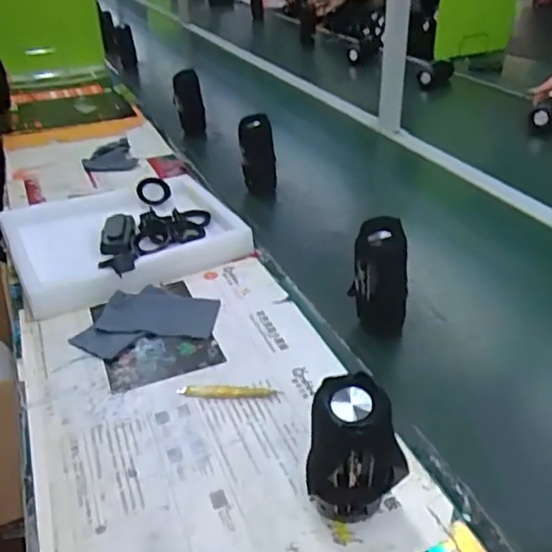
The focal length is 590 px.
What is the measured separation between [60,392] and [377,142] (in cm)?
100.9

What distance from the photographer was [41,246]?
961 mm

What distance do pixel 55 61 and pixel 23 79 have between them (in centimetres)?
13.9

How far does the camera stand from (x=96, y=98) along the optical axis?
6.130ft

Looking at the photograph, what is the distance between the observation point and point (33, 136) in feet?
5.204

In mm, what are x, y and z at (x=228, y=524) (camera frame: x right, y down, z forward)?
(-45, 235, 560)

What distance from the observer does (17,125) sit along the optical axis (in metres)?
1.717

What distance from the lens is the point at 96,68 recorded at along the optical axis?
2171 millimetres

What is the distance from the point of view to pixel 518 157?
153.2cm

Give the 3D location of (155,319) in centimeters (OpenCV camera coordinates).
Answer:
(-16.7, 6.0, 82.3)

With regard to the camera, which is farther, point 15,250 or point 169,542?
point 15,250

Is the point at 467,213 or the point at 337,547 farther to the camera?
the point at 467,213

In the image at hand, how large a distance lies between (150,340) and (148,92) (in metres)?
1.350

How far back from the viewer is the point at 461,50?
7.315 feet

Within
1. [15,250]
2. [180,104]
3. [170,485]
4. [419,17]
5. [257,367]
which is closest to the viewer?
[170,485]

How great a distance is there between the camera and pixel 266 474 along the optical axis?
0.605 metres

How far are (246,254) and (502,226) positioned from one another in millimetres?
534

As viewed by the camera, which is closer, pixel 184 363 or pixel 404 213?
pixel 184 363

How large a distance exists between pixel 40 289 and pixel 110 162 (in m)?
0.547

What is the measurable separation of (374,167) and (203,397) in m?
0.852

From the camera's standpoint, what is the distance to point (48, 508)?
58.4 cm

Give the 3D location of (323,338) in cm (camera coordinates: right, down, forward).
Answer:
(6.2, 8.2, 77.5)

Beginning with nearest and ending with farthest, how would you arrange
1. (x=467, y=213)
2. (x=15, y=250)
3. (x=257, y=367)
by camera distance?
(x=257, y=367)
(x=15, y=250)
(x=467, y=213)
